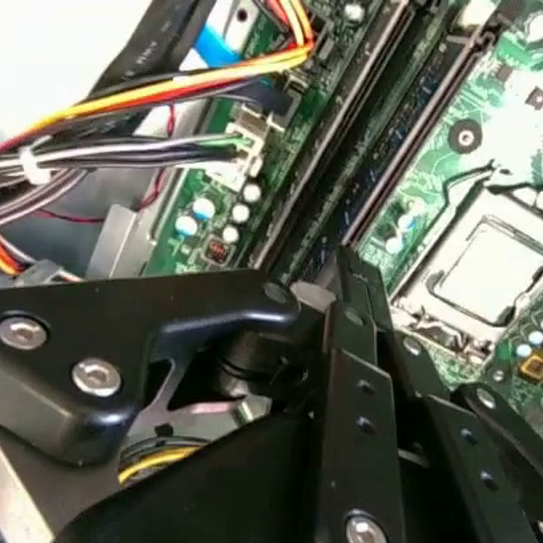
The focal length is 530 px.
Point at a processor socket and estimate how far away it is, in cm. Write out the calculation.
Pixel: (485, 265)
Edges: (442, 345), (524, 206)
Apparent size = sqrt((524 - 442)^2 + (345 - 206)^2) = 161 px
Actual size: about 6.5 cm
Depth = focal length * actual size / apparent size = 530 * 6.5 / 161 = 21.4 cm
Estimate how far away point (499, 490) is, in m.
0.084
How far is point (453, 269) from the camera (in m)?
0.203
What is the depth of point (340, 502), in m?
0.068
